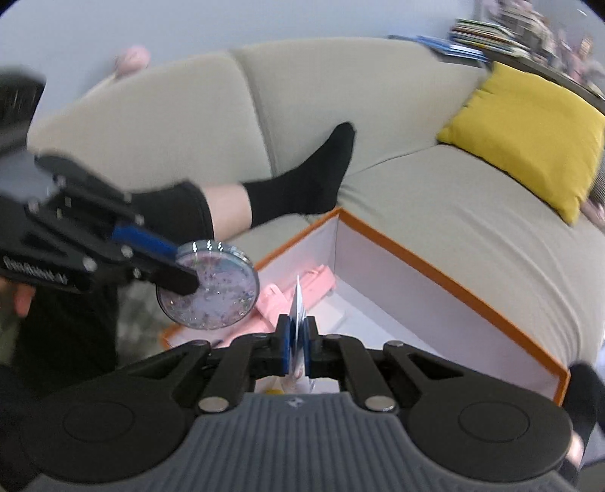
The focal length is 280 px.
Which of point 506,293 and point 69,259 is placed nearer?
point 69,259

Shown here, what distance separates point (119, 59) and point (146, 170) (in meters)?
0.288

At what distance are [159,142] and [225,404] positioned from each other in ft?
1.456

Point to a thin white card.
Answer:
[298, 303]

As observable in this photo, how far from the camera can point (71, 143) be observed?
12.80 inches

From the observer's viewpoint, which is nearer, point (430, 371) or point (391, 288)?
point (430, 371)

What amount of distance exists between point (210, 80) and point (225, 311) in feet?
1.330

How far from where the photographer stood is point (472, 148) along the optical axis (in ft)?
1.796

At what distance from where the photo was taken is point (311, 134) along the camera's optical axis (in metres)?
0.490

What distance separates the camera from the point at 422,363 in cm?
7.4

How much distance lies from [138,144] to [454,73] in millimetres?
802

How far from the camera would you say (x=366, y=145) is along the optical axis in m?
0.548

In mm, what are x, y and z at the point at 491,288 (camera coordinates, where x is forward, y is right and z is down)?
(307, 265, 41)

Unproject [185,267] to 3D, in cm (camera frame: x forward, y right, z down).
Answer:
(15.9, -6.3, 0.6)

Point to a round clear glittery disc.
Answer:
(209, 288)

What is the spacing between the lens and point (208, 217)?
377 mm

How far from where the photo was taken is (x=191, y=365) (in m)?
0.073

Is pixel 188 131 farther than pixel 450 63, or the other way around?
pixel 450 63

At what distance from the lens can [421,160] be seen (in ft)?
1.796
